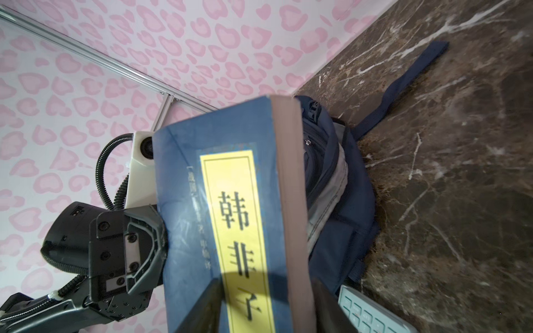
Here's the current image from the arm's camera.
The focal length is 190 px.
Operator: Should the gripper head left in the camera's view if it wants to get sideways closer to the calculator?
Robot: no
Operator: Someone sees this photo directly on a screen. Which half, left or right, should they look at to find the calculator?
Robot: right
